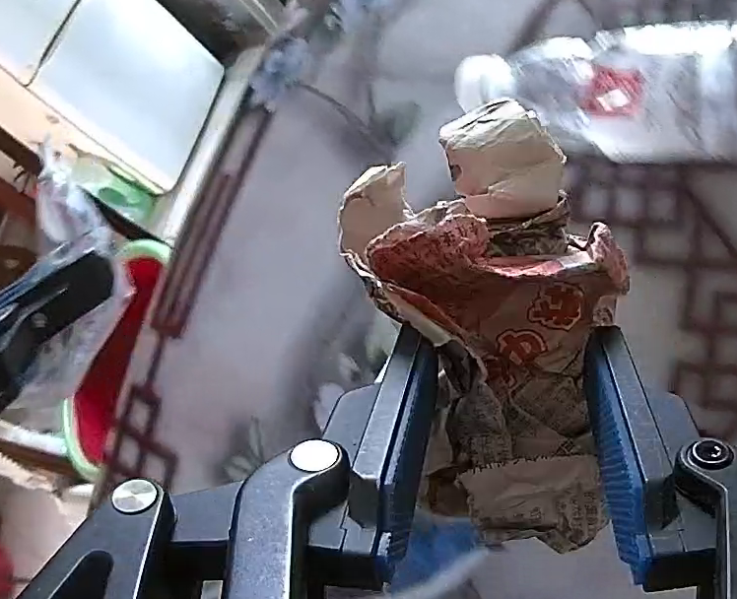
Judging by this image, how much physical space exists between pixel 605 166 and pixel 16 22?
1.65 metres

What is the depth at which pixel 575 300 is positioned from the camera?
0.348 ft

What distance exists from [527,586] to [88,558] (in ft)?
0.68

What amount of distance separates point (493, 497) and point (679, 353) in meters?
0.15

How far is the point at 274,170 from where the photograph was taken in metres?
0.40

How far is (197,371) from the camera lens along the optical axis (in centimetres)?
37.8

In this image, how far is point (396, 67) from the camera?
1.229 ft

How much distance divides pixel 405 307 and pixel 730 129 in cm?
16.9

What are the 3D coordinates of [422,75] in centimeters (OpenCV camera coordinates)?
(3.1, -14.0, 36.0)

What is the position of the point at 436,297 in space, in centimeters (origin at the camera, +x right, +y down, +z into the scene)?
(1.2, 0.0, 11.1)

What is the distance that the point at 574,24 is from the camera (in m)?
0.31

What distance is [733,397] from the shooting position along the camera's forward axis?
0.20 metres

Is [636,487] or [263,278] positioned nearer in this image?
[636,487]

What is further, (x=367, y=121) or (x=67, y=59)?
(x=67, y=59)

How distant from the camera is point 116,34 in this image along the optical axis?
1587 mm

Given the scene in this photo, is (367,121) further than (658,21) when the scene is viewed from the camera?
Yes

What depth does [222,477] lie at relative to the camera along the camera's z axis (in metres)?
0.34

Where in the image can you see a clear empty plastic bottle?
[656, 103]
